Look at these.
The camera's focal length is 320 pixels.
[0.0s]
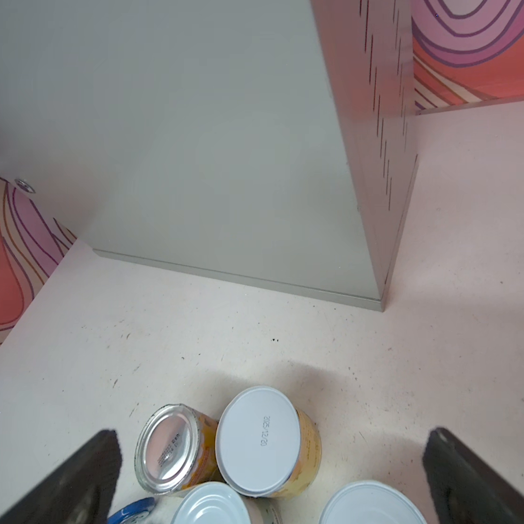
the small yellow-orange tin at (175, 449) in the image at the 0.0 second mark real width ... 72 millimetres
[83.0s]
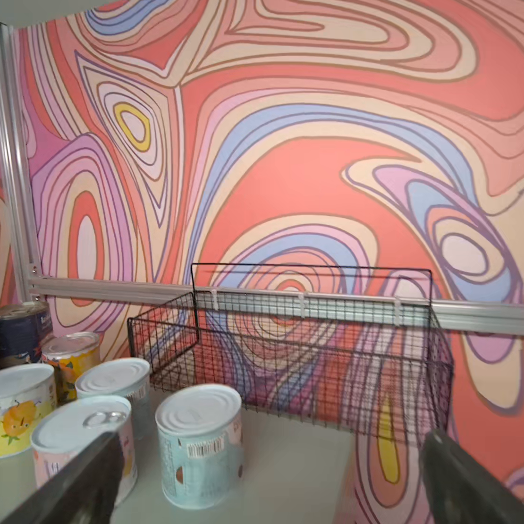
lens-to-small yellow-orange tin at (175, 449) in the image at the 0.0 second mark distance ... 265 millimetres
